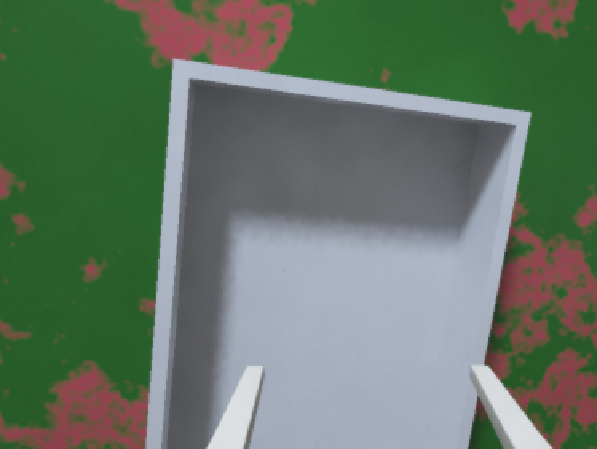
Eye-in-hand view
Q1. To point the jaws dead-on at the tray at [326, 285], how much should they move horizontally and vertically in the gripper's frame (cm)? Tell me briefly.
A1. Adjust 1.2 centimetres to the left and 0.4 centimetres up.

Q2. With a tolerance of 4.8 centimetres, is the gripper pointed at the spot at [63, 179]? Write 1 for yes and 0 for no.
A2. 0

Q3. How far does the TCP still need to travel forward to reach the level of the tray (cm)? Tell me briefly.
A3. I'd say 4.9 centimetres.

